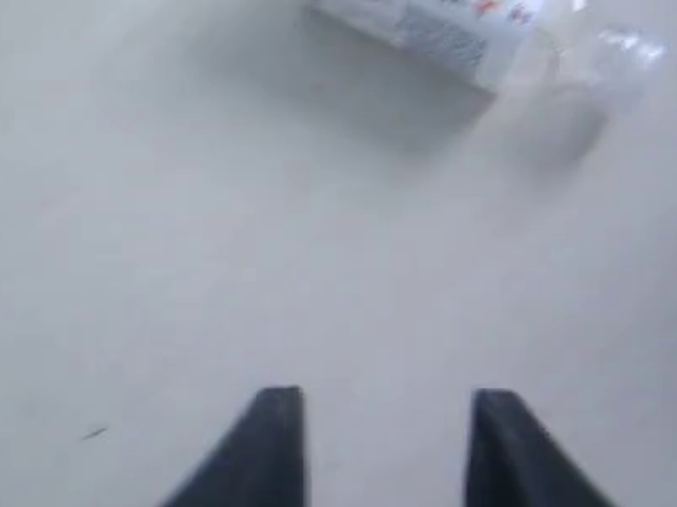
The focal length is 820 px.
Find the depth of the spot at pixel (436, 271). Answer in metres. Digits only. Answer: 0.38
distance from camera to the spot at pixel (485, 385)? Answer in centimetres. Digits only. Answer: 37
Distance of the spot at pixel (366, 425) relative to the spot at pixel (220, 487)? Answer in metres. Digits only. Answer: 0.28
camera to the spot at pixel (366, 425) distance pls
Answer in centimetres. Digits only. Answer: 37
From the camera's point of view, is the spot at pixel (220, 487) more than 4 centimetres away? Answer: Yes.
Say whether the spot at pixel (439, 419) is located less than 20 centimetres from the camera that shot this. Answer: No.
